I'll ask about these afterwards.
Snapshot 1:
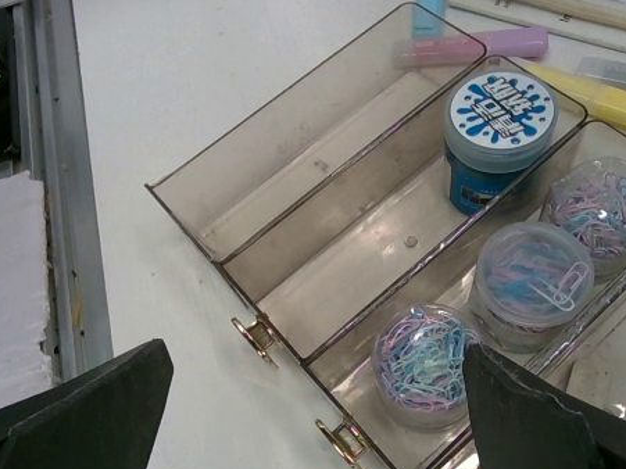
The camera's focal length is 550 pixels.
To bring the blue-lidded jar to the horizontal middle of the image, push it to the left.
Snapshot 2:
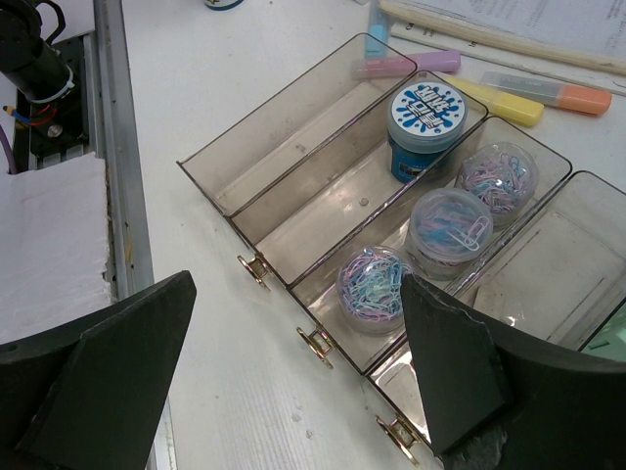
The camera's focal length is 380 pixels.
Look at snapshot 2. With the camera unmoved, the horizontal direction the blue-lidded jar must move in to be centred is left.
